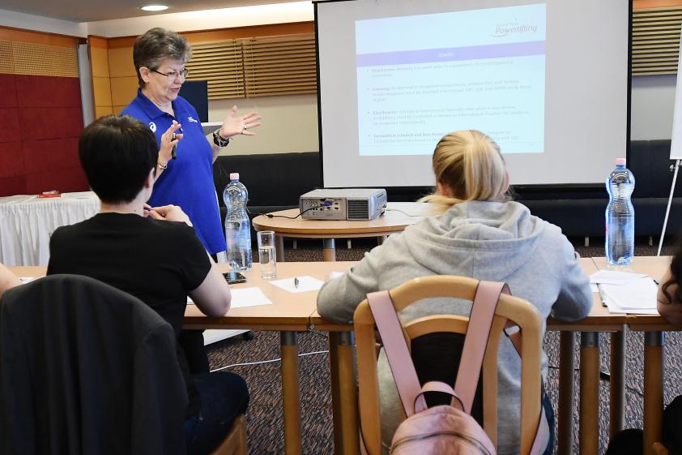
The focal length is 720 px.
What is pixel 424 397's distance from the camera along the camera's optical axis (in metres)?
1.35

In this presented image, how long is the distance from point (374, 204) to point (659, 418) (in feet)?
6.25

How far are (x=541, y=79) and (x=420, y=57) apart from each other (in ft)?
2.49

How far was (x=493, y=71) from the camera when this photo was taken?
4.48 m

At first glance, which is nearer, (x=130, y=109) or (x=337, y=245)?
(x=130, y=109)

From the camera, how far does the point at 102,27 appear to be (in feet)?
25.9

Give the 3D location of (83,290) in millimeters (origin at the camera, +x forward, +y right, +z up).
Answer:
(1384, -498, -123)

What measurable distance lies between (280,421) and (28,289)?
1718mm

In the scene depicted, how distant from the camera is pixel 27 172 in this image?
6.81 metres

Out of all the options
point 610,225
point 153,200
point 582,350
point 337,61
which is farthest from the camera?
point 337,61

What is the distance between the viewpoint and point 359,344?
4.35 ft

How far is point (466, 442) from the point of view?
1.20 m

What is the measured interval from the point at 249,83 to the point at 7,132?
94.7 inches

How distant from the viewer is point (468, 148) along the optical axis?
1.57 meters

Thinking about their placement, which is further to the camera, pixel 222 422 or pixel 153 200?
pixel 153 200

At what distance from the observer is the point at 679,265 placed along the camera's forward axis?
5.04 ft

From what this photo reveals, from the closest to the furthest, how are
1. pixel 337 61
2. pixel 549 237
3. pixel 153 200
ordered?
pixel 549 237 → pixel 153 200 → pixel 337 61

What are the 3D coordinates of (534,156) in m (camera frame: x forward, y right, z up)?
(4.50, 1.21, 0.44)

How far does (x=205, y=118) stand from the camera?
21.5ft

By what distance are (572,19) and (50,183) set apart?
204 inches

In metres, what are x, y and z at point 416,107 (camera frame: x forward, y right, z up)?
(4.61, 0.48, 0.77)

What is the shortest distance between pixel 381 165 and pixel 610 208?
2.44 metres

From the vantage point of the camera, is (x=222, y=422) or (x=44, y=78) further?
(x=44, y=78)
